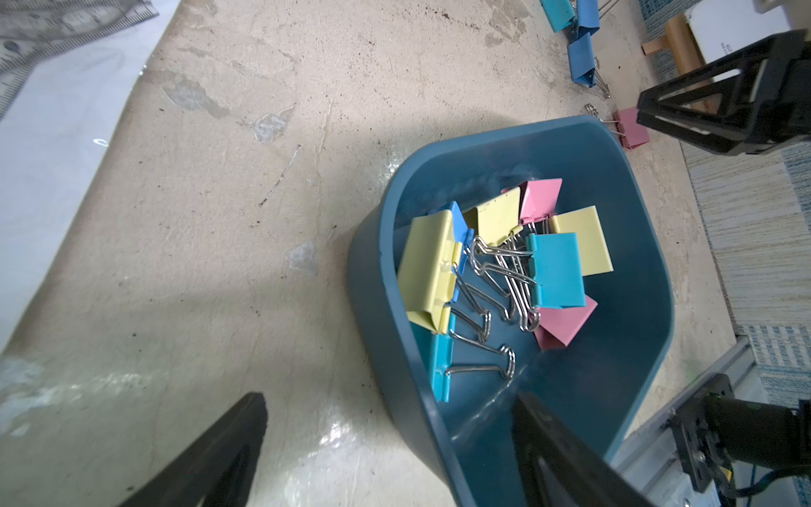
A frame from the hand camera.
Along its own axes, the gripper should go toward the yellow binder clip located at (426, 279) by 1.3 cm to the right and 1.6 cm up.
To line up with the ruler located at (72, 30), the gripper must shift left.
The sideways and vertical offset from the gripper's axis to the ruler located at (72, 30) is 13.1 cm to the left and 11.0 cm up.
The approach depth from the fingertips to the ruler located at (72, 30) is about 7.6 cm.
